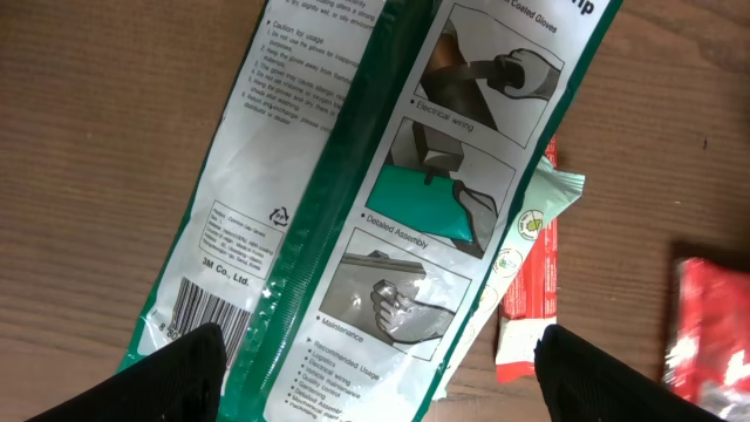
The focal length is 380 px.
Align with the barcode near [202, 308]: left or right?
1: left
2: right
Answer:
1
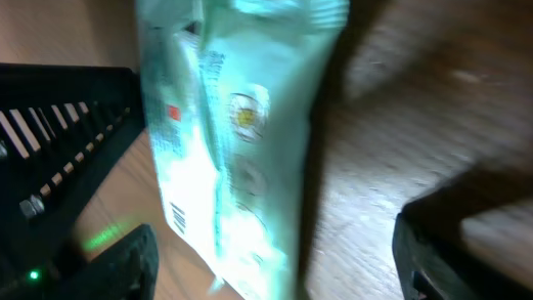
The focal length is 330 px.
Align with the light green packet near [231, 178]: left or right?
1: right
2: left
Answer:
2
